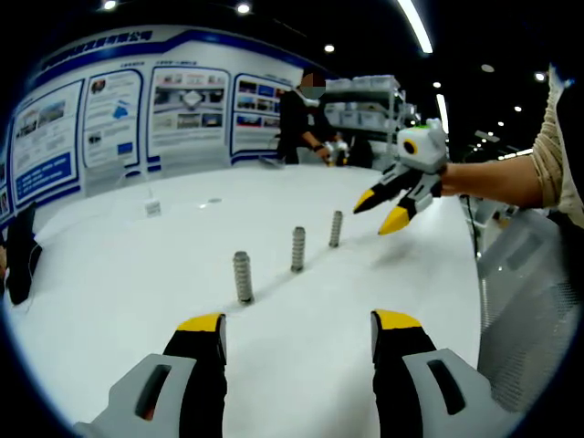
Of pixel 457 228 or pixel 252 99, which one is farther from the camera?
pixel 252 99

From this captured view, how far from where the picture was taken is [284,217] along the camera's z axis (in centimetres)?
40.5

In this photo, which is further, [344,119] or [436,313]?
[344,119]

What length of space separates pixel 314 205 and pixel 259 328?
372 mm

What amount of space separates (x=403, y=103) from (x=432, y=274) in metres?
2.830

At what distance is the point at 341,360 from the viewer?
0.413ft

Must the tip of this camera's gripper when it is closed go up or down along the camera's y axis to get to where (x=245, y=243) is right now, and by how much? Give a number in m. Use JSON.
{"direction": "up", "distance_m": 0.028}

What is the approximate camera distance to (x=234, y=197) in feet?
1.704

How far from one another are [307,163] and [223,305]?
1.514 metres

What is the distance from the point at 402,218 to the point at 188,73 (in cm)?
233.2

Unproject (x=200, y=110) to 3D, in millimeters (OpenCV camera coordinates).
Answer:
(-1027, -1227, 1667)

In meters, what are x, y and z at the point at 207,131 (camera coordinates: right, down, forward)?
(-0.971, -1.023, 1.832)

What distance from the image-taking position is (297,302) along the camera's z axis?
0.622ft

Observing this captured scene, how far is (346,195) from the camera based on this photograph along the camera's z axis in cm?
61.7

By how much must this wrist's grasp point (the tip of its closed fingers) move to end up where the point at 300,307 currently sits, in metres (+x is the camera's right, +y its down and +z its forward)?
(0.002, 0.026, 0.067)

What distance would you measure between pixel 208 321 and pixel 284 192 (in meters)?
0.538

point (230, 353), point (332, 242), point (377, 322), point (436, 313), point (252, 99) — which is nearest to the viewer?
point (377, 322)

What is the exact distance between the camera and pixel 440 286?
205mm

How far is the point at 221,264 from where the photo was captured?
0.240 metres

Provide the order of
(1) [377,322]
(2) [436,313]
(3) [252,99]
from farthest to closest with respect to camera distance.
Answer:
(3) [252,99]
(2) [436,313]
(1) [377,322]

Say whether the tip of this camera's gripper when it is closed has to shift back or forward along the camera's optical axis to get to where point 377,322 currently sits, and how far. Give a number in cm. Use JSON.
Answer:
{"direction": "back", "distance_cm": 2.7}

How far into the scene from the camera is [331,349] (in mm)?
137

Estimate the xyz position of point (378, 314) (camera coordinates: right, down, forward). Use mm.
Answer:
(47, 52, 94)

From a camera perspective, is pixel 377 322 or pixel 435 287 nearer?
pixel 377 322

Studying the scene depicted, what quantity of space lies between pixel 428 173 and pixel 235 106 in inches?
91.56

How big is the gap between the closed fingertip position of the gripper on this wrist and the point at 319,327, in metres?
0.061

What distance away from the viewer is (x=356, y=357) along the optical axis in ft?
0.421
